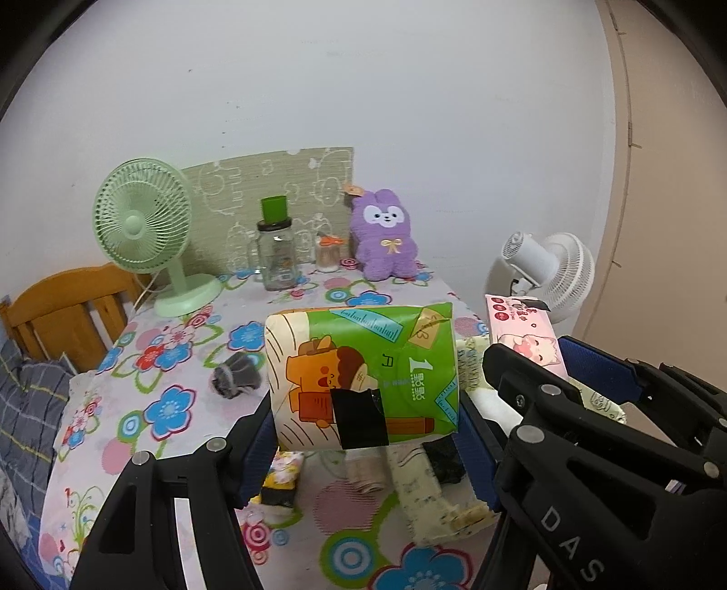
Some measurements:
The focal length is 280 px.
Query: Which direction, right or left, would a robot push the green lid to get it to the purple plush?
Result: Right
Query: With the purple plush as reference, answer right or left: where is the green desk fan in the image?
Result: Left
Query: Looking at the purple plush, would the green desk fan have to come closer to the camera or go farther from it to end up there?
Result: Farther
Query: Is the width of the purple plush shorter than 10 inches? Yes or no?
Result: Yes
Query: depth check: moving the green lid to the green desk fan, does it go closer to the camera or farther from it?
Result: Closer
